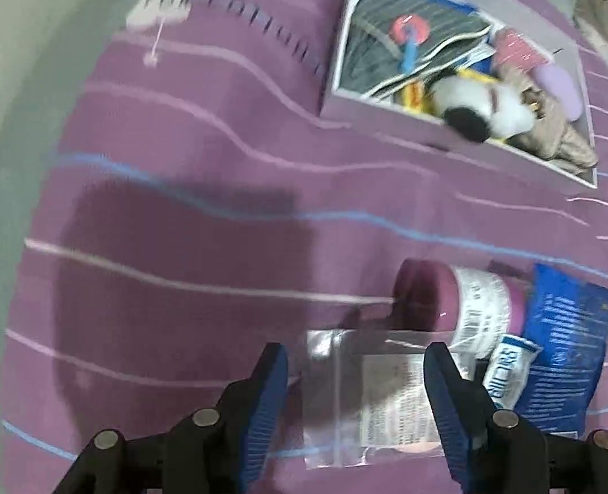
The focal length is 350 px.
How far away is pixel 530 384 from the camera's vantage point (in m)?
0.159

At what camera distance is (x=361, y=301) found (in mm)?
184

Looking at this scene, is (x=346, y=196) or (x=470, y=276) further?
(x=346, y=196)

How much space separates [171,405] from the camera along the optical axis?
0.139 m

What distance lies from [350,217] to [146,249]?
112 mm

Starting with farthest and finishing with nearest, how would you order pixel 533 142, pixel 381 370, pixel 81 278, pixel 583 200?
pixel 583 200 > pixel 533 142 > pixel 381 370 > pixel 81 278

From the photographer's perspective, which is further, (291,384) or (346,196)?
(346,196)

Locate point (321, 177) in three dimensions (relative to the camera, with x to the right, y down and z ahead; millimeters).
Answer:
(10, -42, 207)

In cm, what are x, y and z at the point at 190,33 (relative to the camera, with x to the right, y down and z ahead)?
(-7.4, -13.1, 18.0)

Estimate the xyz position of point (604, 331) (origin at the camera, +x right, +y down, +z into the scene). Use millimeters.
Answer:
(204, 57, 169)

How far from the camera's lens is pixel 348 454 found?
0.499ft

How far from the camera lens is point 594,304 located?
0.167 meters

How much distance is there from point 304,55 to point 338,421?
229 mm

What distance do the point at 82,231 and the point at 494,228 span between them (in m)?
0.252

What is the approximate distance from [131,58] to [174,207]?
0.100 metres

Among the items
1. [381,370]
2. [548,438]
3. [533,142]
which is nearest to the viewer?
[548,438]

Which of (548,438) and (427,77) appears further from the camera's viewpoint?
(427,77)

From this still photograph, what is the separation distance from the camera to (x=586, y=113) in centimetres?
25.4

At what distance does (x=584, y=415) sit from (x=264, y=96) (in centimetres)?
31.1

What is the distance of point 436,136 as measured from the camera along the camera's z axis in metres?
0.232

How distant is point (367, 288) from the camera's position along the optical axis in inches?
7.36

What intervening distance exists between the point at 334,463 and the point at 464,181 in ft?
0.685

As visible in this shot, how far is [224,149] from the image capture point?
18.1 cm
